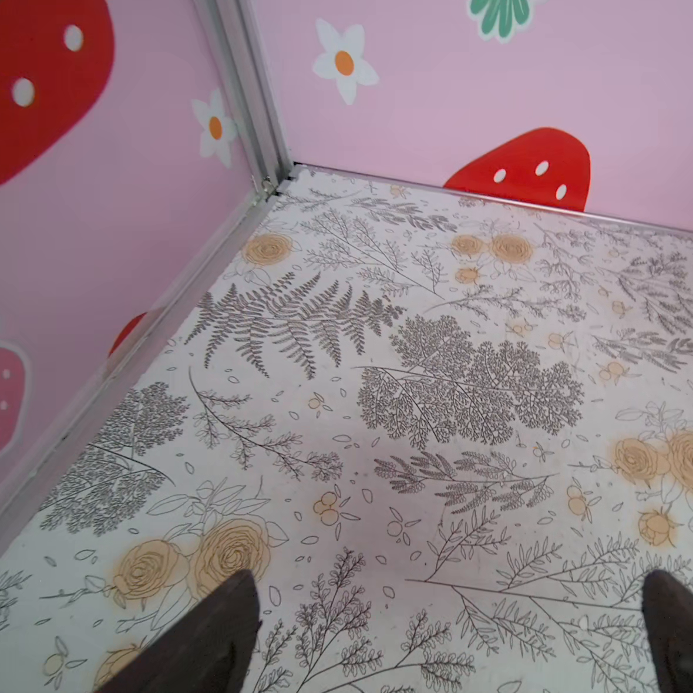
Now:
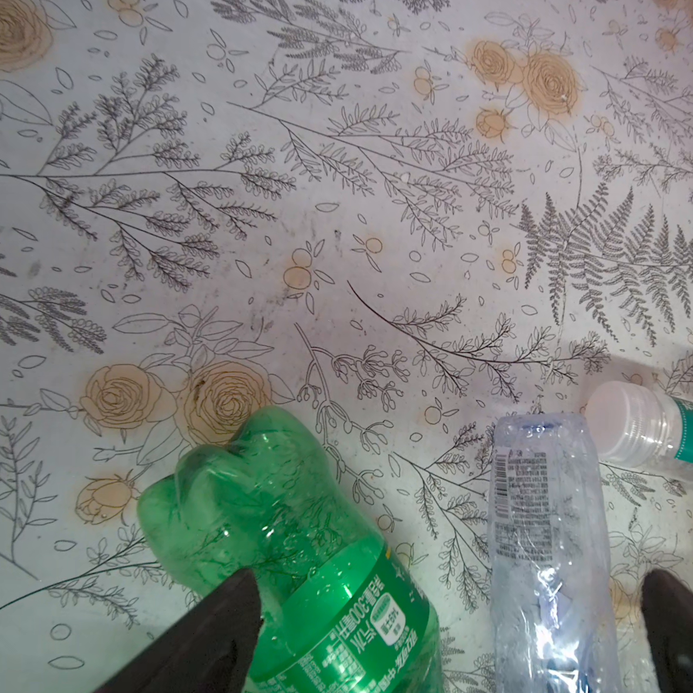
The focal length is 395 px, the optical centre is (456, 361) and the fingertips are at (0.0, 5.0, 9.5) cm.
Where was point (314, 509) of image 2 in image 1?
out of view
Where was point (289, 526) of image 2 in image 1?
out of view
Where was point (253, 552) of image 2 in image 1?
out of view
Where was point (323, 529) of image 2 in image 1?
out of view
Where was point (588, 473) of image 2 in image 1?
out of view
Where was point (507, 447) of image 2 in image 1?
out of view
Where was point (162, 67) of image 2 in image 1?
[351, 559]
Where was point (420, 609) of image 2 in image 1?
out of view
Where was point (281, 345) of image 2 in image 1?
out of view
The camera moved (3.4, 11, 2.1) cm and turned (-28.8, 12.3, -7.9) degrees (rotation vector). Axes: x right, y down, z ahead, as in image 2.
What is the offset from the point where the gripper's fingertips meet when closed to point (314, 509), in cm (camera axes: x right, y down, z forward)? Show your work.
In image 1: out of view, so can't triangulate
Depth by eye ~ 14.2 cm
Right of the camera ~ -5.1 cm
Down from the camera ~ 5.0 cm
From the fingertips = (right, down, depth) - fingertips = (-5.1, 5.0, 14.2) - (0.0, 5.0, 9.5) = (-5.1, 0.0, 4.7) cm
Would the fingertips close on that exact spot? no
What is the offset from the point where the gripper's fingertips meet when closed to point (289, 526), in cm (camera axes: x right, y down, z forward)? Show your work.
In image 1: out of view, so can't triangulate
Depth by eye ~ 13.7 cm
Right of the camera ~ -5.8 cm
Down from the camera ~ 5.3 cm
From the fingertips = (right, down, depth) - fingertips = (-5.8, 5.3, 13.7) - (0.0, 5.0, 9.5) = (-5.8, 0.3, 4.2) cm
Would the fingertips close on that exact spot? no
